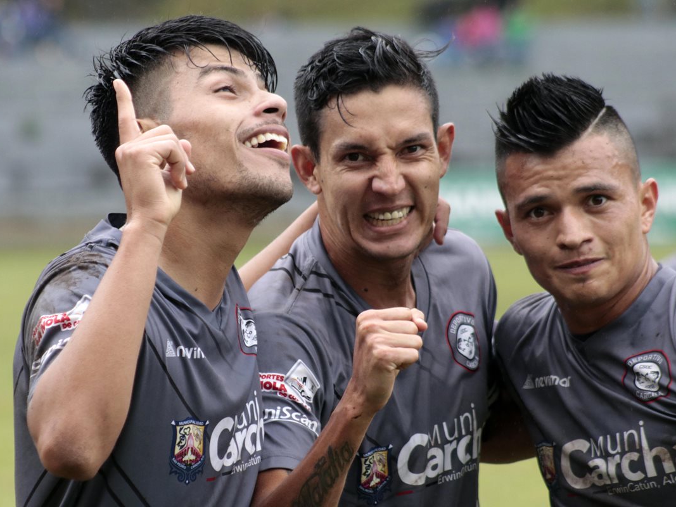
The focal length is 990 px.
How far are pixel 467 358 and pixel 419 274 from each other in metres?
0.40

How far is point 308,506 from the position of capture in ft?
10.3

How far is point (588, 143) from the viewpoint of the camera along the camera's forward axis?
3.71m

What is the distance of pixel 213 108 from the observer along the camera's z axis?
3390mm

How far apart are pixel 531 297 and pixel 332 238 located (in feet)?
3.12

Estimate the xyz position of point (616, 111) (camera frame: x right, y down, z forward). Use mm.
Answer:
(1123, -571, 3956)

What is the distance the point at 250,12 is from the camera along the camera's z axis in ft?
70.5

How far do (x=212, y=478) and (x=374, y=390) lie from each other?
0.58 metres

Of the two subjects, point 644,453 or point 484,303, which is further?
point 484,303

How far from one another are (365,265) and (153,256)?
1232mm

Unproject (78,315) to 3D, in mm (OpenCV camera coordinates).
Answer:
(-728, 175, 2775)

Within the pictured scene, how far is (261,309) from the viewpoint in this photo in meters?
3.71

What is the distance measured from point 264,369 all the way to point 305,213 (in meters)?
1.22

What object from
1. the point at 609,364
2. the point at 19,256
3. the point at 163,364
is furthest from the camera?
the point at 19,256

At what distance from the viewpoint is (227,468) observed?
315 centimetres

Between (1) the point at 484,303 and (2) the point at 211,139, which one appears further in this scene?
(1) the point at 484,303

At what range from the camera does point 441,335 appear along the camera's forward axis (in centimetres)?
395

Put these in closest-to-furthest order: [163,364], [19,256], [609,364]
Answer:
[163,364], [609,364], [19,256]

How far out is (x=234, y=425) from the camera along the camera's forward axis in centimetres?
318

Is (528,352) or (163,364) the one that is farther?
(528,352)

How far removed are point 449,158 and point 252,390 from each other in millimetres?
1487

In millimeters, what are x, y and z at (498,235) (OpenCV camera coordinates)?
(3409, -384, 20920)

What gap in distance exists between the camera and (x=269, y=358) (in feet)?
11.5
